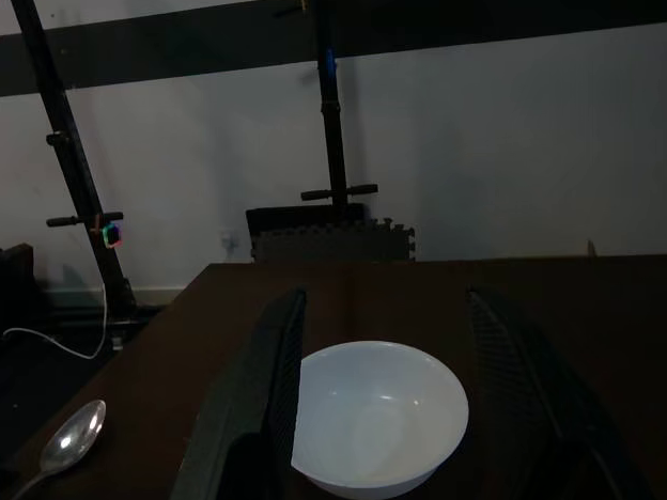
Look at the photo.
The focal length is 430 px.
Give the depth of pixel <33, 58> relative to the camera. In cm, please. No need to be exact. 119 cm.
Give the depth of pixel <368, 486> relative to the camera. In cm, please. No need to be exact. 26 cm.
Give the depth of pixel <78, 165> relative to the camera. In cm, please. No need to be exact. 131 cm.
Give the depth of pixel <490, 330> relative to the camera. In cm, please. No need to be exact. 9 cm.
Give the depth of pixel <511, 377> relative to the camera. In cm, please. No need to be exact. 8 cm.
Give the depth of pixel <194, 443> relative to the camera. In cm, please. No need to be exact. 7 cm.
